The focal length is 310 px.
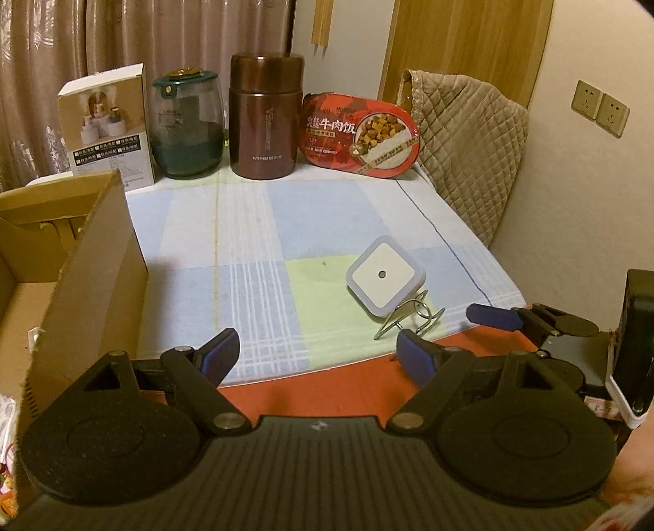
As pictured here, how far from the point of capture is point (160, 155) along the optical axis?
40.4 centimetres

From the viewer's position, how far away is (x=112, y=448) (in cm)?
4.3

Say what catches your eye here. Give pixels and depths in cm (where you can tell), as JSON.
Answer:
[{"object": "bent wire stand", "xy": [411, 317]}, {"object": "red meal tray", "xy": [360, 137], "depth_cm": 47.3}, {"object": "green glass jar", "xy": [188, 127]}, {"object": "brown flask", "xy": [264, 119], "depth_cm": 40.1}, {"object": "white square plug-in night light", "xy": [384, 277], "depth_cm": 28.3}, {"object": "open cardboard box", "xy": [94, 262], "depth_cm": 16.5}]

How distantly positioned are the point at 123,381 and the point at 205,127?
1.398 feet

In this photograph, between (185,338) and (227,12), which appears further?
(227,12)

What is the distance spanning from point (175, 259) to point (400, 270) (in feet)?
0.79

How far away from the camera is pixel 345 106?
453mm

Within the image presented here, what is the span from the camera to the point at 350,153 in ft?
1.60

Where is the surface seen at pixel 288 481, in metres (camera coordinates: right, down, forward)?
(-0.005, 0.039, 0.043)

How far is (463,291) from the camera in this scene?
332mm

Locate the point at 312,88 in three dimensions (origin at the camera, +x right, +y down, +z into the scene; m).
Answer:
(-0.022, -0.561, 0.893)

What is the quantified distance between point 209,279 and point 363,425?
27.4 centimetres

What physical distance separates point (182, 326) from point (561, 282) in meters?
0.90

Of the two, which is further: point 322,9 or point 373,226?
point 322,9

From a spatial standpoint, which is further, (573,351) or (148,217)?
(148,217)

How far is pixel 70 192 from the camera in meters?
0.20

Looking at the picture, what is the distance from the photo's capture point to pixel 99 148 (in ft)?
1.10

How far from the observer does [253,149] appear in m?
0.43
